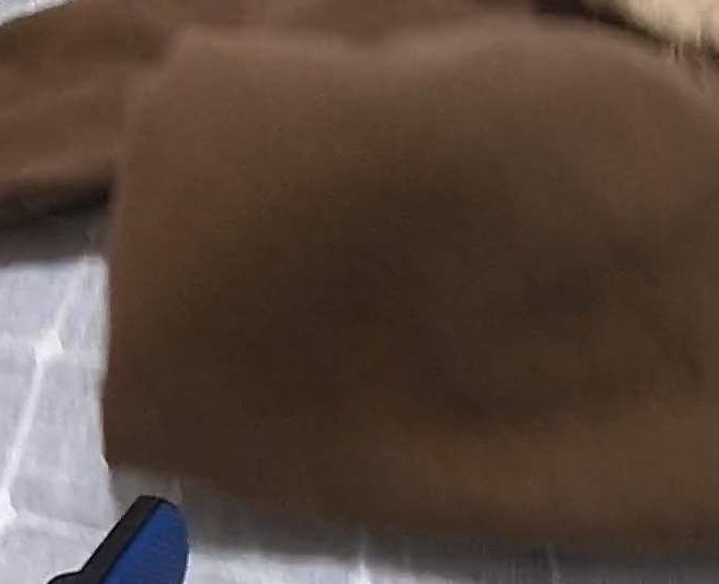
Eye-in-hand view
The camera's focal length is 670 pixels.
Seen from the camera, the spot at pixel (171, 545) lies at a depth of 109 millimetres.
The spot at pixel (559, 407) sits 190 millimetres from the camera.
The z-distance from the camera to the spot at pixel (365, 39) is 334 millimetres.
The spot at pixel (171, 545) and the spot at pixel (620, 217) sit about 144 millimetres from each other.
A string stretched from the spot at pixel (559, 407) to the spot at pixel (365, 39) would measure 229 millimetres.
The spot at pixel (482, 125) sits 174 millimetres from the camera.
